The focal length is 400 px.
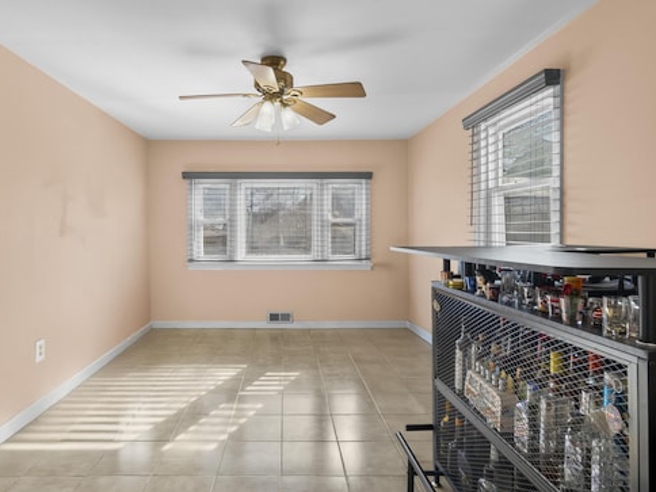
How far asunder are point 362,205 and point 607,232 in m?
3.13

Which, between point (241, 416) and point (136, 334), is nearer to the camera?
point (241, 416)

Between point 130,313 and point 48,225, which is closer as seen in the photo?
point 48,225

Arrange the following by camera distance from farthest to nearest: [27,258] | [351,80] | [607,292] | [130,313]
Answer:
[130,313]
[351,80]
[27,258]
[607,292]

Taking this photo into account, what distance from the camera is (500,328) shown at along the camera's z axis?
59.8 inches

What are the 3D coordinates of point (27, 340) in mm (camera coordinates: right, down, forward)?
(-1998, 632, 2487)

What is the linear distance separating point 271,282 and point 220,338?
91 cm

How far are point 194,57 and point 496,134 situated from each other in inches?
89.8

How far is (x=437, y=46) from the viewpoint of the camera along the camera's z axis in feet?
8.38

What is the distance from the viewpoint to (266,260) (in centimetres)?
497

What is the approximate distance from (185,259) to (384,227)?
2526mm

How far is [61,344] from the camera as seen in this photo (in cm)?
289

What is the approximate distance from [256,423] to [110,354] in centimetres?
196

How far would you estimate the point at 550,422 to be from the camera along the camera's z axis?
4.24 ft

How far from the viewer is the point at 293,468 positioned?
7.06 ft

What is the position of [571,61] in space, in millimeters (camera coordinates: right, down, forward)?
(1311, -1007, 2289)

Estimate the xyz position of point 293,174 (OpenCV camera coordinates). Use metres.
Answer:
(-0.44, -0.89, 4.87)

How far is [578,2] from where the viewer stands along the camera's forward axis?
2.09 meters

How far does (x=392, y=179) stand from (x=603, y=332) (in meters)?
4.16

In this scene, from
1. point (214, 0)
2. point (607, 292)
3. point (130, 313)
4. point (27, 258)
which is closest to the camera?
point (607, 292)

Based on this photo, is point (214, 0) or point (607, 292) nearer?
point (607, 292)

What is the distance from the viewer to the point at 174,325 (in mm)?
4847

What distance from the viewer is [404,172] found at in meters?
5.12
